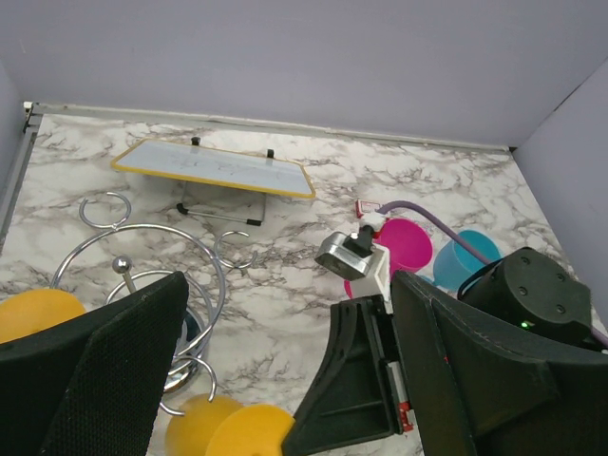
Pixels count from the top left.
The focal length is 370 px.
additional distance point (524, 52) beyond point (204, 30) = 12.9 centimeters.
